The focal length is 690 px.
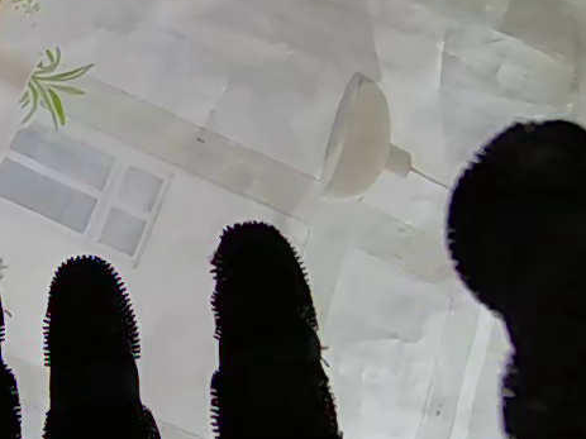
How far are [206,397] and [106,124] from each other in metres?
0.261

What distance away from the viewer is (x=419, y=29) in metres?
0.816

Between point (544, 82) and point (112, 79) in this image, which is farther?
point (544, 82)

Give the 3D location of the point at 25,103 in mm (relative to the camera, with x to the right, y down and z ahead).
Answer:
(-243, -105, 596)

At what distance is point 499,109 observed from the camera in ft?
2.762

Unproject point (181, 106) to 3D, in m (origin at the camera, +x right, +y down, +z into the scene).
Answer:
(-0.108, -0.109, 0.665)

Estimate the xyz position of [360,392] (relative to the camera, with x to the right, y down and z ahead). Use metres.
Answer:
(0.055, 0.158, 0.697)

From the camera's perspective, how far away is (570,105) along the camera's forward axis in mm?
896

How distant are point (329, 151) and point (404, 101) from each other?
113 mm

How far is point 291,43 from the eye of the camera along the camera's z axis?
739 mm

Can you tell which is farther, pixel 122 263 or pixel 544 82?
pixel 544 82

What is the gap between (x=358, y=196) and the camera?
0.732 metres

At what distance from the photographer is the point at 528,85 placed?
872 millimetres

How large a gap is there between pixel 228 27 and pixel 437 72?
0.245 meters

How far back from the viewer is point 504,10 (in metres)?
0.883

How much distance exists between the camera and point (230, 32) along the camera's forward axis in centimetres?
71.1

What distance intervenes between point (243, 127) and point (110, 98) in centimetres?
13.6

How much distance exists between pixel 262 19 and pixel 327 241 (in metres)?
0.240

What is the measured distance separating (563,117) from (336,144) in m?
0.305

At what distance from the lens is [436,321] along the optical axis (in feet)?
2.462
